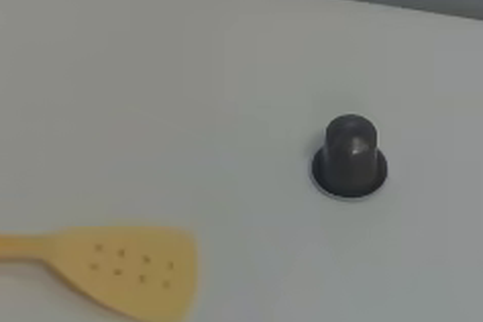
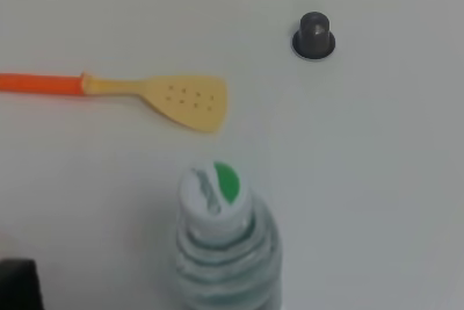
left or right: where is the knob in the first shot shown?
right
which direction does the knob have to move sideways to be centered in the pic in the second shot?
left
